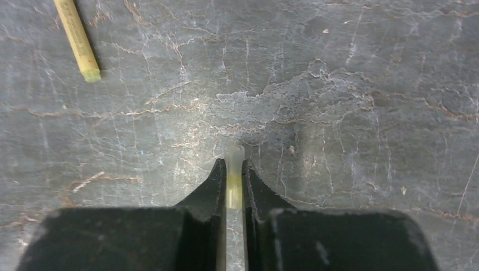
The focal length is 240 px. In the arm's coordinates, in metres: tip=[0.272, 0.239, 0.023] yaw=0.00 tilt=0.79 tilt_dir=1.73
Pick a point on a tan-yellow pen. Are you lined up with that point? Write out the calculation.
Tan-yellow pen: pixel (74, 17)
Going straight down, the gripper lands at: (238, 160)
Error right in the image ~ -0.110 m
Error up in the image ~ 0.095 m
Image right, in the arm's axes = (cos(yaw), sin(yaw)) = (cos(0.00), sin(0.00)) = (1.000, 0.000)
Image up, in the arm's axes = (-sin(yaw), cos(yaw)) = (0.000, 1.000)
Move = error right * image right + error up * image up = -0.110 * (1.000, 0.000) + 0.095 * (0.000, 1.000) = (-0.110, 0.095) m
Target = tip + move = (0.272, 0.239) + (-0.110, 0.095) = (0.162, 0.334) m
Distance to move = sqrt((-0.110)**2 + 0.095**2) = 0.145 m
Lined up (within 0.02 m)? 0.145 >= 0.02, so no
